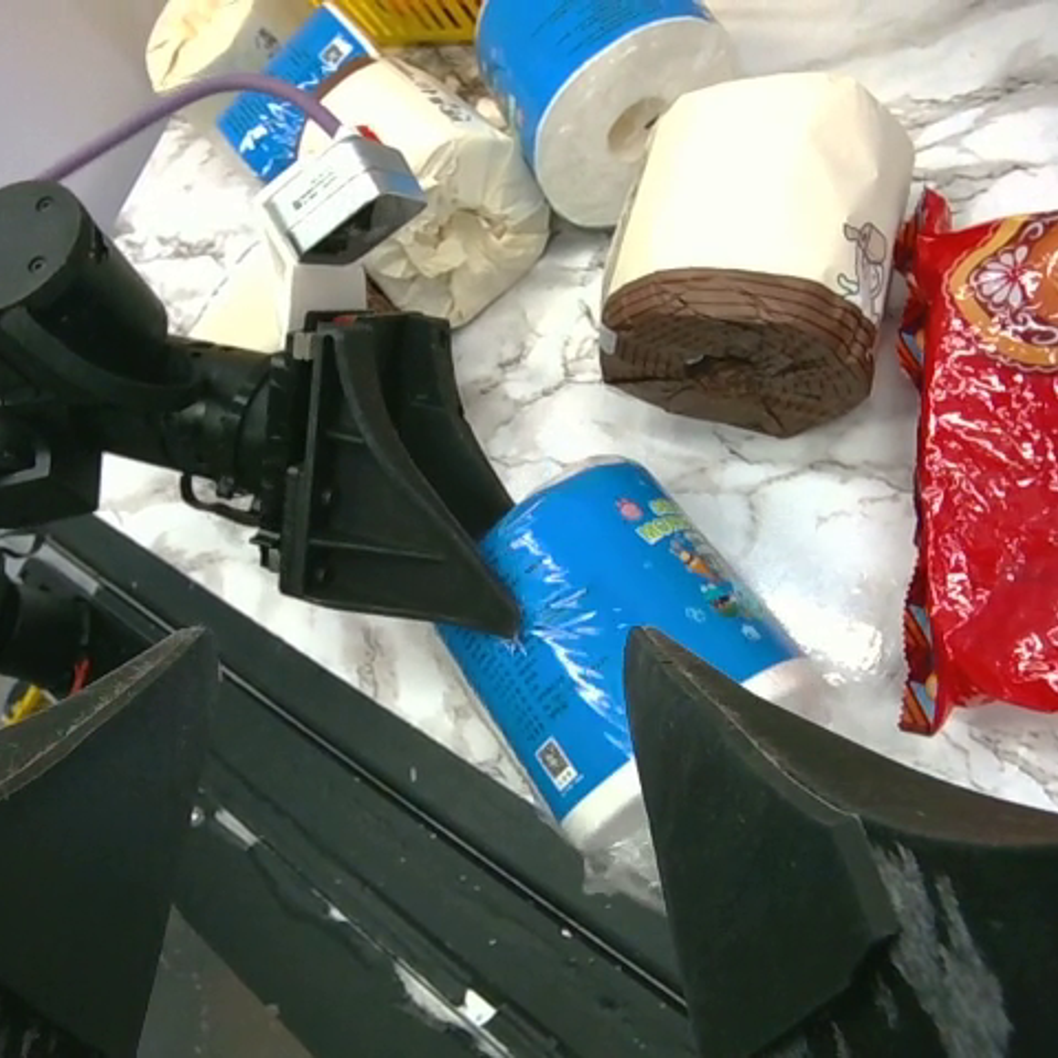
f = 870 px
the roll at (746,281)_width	11 centimeters
